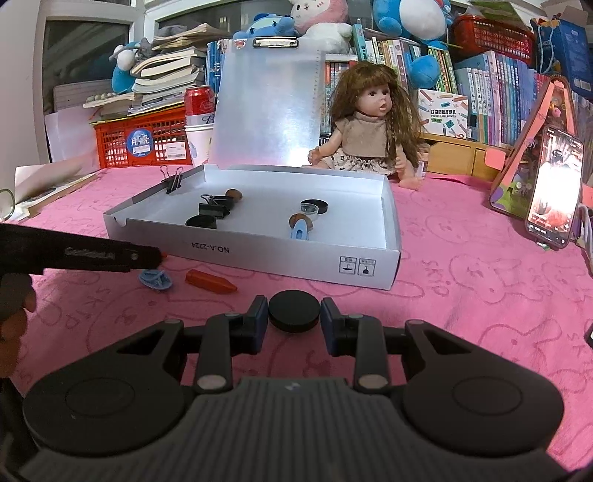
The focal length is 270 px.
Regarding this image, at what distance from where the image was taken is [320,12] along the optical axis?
0.51 meters

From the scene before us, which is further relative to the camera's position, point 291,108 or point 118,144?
point 118,144

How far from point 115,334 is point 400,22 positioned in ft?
2.39

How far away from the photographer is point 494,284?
20.4 centimetres

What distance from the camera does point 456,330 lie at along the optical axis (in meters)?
0.16

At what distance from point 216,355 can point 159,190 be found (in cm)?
34.4

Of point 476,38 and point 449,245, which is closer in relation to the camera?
point 449,245

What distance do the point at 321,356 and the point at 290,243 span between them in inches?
3.45

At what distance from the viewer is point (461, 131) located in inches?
19.23

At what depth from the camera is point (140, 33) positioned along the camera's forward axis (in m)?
0.69

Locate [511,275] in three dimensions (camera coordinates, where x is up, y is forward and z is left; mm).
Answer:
(-40, 213, -220)

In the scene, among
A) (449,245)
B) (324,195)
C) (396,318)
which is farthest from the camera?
(324,195)

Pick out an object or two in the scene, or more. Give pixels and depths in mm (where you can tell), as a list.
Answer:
- doll [370,129]: 468 mm
- lit phone [554,189]
- open silver box [296,259]: 213 mm
- black round disc [294,315]: 156 mm
- orange stick [209,281]: 203 mm

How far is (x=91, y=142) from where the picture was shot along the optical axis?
0.64 meters

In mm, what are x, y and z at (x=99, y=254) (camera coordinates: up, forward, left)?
(-11, 136, 115)

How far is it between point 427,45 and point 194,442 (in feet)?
2.40

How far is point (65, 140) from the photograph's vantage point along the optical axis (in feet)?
1.78

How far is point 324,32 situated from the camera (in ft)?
1.72
